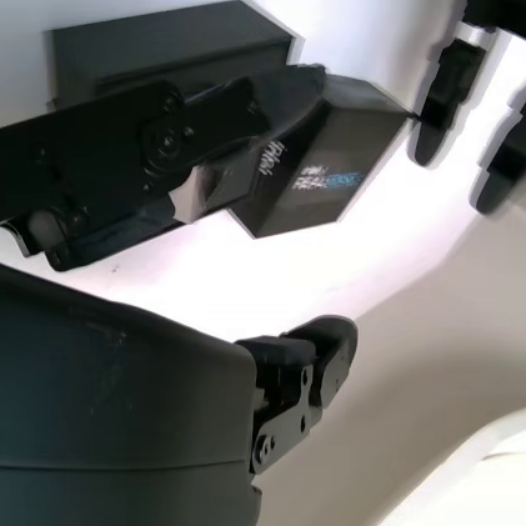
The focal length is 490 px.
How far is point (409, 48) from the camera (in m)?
0.335
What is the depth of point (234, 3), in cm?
21.4
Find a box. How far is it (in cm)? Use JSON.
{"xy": [312, 170], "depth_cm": 28.8}
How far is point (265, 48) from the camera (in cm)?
19.4
